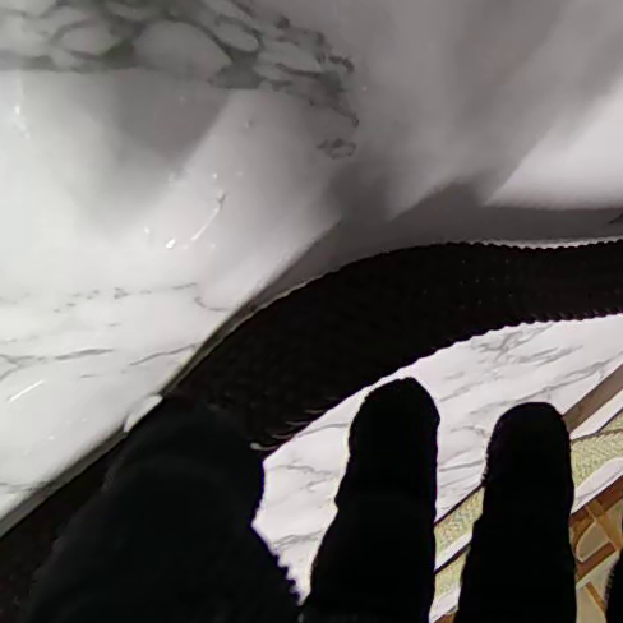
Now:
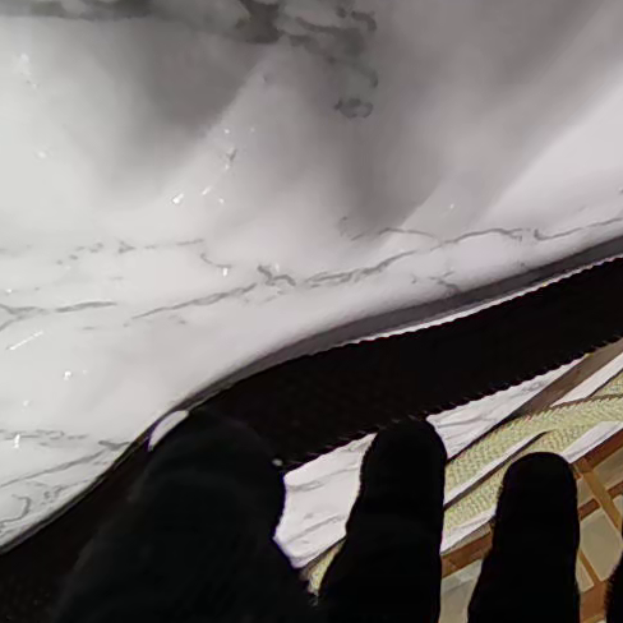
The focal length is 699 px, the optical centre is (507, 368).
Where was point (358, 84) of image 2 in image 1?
[339, 126]
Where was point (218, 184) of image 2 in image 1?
[209, 228]
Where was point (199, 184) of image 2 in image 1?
[190, 229]
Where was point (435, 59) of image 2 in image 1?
[414, 98]
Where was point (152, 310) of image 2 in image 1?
[149, 356]
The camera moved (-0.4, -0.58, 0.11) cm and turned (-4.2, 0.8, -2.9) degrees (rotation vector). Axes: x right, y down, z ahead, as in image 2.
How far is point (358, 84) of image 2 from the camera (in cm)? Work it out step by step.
Match in image 1: (339, 126)
Lens distortion: small
With the camera's turn undone = (339, 126) rotated by (4.2, -0.8, 2.9) degrees = (338, 57)
Shift in y = 57 − 84 = -27 px
Pixels from centre = 57 − 368 = -311 px
Depth = (focal length × move down − pixels from centre × move ahead) ÷ shift = (699 × (-0.58) − (-311) × 0.11) ÷ (-27) = (-405.42 − (-34.21)) ÷ (-27) = -371.21 ÷ (-27) = 13.7 cm
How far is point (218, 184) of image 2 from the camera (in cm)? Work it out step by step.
Match in image 1: (209, 228)
Lens distortion: small
With the camera's turn undone = (209, 228) rotated by (4.2, -0.8, 2.9) degrees = (201, 157)
Shift in y = 157 − 184 = -27 px
Pixels from centre = 157 − 368 = -211 px
Depth = (focal length × move down − pixels from centre × move ahead) ÷ shift = (699 × (-0.58) − (-211) × 0.11) ÷ (-27) = (-405.42 − (-23.21)) ÷ (-27) = -382.21 ÷ (-27) = 14.2 cm
